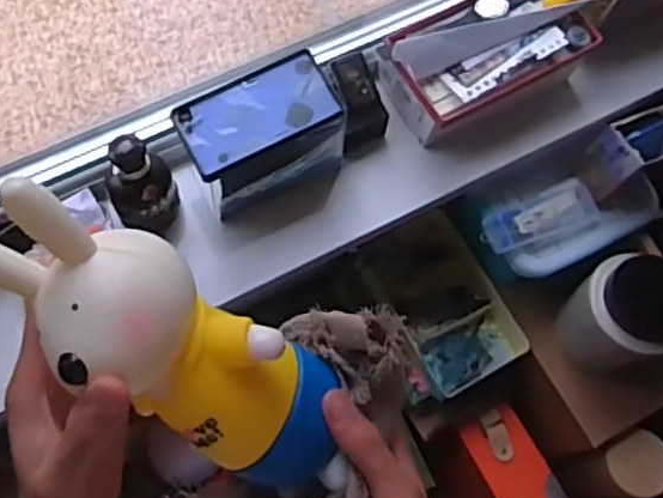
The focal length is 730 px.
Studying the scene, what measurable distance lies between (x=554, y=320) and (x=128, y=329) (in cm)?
65.1

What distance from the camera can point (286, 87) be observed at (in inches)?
24.68

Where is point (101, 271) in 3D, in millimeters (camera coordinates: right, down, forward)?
(-97, 9, 304)

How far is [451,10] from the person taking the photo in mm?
722

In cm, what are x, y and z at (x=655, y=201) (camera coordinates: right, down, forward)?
(35.4, -5.3, 82.5)

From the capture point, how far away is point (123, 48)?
0.747 meters

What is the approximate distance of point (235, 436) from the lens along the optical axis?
1.151 ft

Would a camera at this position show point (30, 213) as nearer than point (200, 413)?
Yes

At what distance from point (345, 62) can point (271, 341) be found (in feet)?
1.396

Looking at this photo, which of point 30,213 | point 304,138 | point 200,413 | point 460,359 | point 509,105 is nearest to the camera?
point 30,213

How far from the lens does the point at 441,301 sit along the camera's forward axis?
0.908 metres

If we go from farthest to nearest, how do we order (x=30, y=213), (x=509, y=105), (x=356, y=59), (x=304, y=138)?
1. (x=509, y=105)
2. (x=356, y=59)
3. (x=304, y=138)
4. (x=30, y=213)

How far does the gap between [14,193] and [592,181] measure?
655mm

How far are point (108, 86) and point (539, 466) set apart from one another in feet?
2.181

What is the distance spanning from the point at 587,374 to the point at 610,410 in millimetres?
45

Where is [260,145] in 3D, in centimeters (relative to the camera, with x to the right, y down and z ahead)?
(-6.1, -8.8, 61.4)

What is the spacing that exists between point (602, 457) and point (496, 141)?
38.0 cm

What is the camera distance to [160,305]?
1.032ft

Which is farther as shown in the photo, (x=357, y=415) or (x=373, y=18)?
(x=373, y=18)

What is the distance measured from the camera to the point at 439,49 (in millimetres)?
679

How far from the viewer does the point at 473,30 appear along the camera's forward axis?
70.0 cm

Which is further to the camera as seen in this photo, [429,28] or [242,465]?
[429,28]

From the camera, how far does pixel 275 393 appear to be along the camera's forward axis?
0.352 m
